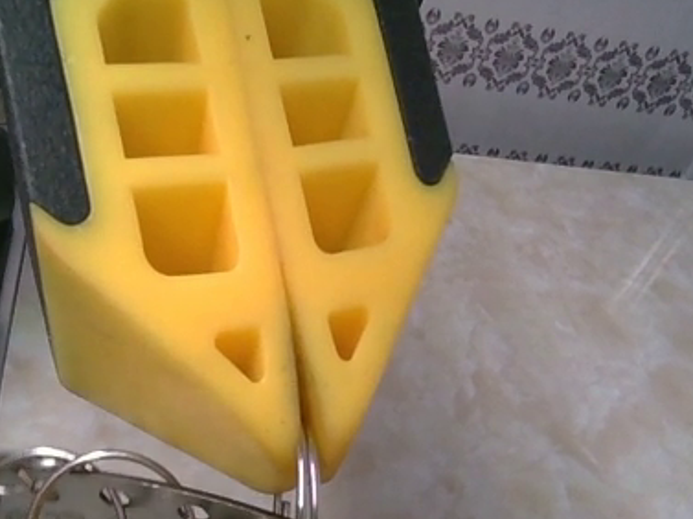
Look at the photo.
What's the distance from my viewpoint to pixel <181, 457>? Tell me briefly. I'd estimate 0.391 m.
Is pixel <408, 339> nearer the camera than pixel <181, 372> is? No.
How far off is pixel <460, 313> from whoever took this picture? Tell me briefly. It's 0.544 m away.
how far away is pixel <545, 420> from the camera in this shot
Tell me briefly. It's 0.485 m away.
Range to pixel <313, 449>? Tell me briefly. It's about 0.078 m away.
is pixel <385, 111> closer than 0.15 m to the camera Yes.
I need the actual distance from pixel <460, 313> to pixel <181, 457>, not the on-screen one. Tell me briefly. They're about 0.244 m apart.
